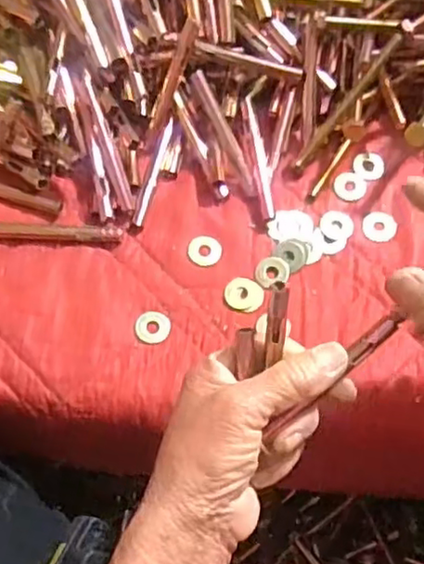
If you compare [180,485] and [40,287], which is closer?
[180,485]

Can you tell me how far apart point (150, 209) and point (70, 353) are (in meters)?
0.11

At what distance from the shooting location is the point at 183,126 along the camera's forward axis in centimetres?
46.5

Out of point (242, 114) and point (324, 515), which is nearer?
point (242, 114)

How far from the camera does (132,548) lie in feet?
0.94

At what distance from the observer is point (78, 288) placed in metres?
0.42

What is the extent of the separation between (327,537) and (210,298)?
31.1cm

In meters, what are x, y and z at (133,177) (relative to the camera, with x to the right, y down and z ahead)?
(-0.053, -0.070, 0.451)

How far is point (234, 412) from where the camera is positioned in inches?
11.44

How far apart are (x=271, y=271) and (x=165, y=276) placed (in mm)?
69

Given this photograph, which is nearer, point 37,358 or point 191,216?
point 37,358

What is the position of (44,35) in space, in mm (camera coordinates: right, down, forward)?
(-113, -165, 460)

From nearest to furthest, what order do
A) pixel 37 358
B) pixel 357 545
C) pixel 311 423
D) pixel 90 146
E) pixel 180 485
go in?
pixel 180 485 → pixel 311 423 → pixel 37 358 → pixel 90 146 → pixel 357 545

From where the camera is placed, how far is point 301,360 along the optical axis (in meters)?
0.31

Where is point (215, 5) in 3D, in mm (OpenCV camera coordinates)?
(3, -181, 449)

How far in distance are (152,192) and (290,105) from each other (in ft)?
0.37

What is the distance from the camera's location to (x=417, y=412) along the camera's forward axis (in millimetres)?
392

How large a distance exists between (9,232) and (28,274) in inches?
1.28

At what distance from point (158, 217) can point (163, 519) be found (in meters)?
0.22

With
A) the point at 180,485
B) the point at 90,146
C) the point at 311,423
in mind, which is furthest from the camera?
the point at 90,146

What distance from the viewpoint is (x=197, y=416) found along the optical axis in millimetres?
305

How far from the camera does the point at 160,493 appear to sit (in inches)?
11.55

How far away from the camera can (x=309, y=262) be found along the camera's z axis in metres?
0.43
